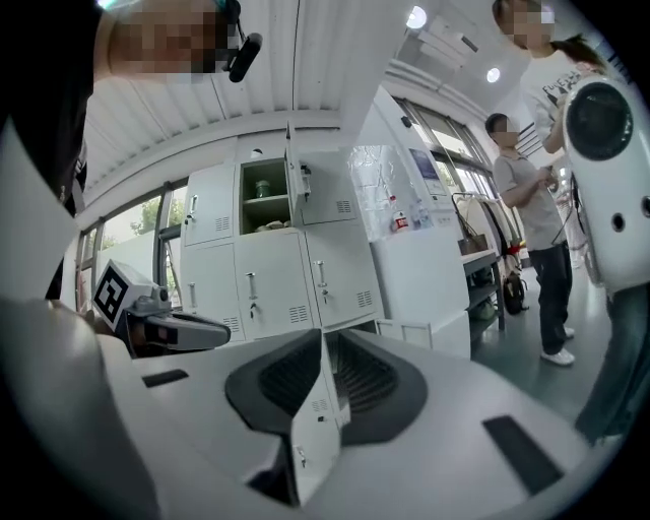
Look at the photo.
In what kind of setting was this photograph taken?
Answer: It was taken in an indoor room with metal lockers, windows and a clothes rack.
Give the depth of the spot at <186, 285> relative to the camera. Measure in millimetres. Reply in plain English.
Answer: In this image, the depth of the spot at <186, 285> is roughly 536 mm.
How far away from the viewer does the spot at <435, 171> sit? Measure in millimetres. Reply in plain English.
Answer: In camera coordinates, the spot at <435, 171> has a depth of 1537 mm.
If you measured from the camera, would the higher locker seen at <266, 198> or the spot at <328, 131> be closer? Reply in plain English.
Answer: Comparing the higher locker seen at <266, 198> and the spot at <328, 131>, the smaller distance from the camera belongs to the higher locker seen at <266, 198>.
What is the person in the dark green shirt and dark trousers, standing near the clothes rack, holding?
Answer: The shirt is light grey, not dark green; the object held is unclear.
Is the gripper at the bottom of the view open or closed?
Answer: The dark gripper fingers appear to be closed or nearly closed, with only a narrow gap visible between them.
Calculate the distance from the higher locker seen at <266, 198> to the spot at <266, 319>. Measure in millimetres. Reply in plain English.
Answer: The estimated distance from the spot at <266, 319> to the higher locker seen at <266, 198> is 578 mm.
